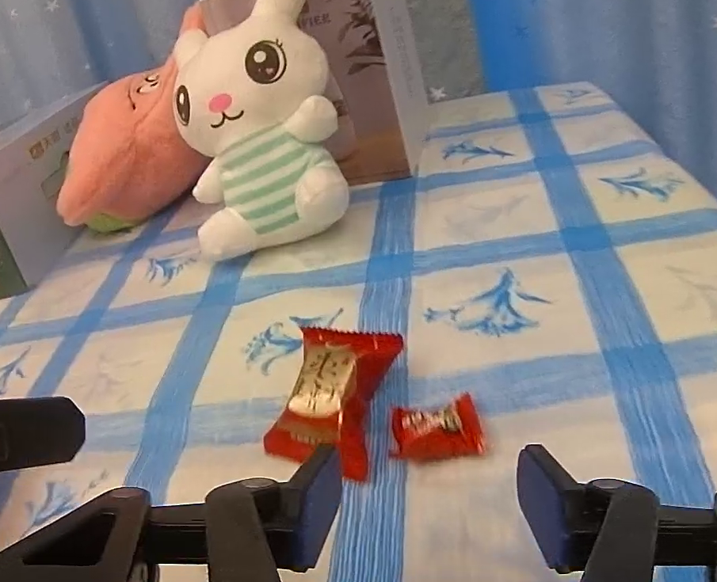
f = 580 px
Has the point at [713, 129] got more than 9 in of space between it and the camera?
Yes.
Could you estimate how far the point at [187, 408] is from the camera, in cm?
30.8
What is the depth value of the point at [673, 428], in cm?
21.4
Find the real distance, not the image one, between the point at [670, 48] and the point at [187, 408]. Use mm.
555
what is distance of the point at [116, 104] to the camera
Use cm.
50.2
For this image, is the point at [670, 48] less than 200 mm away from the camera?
No.
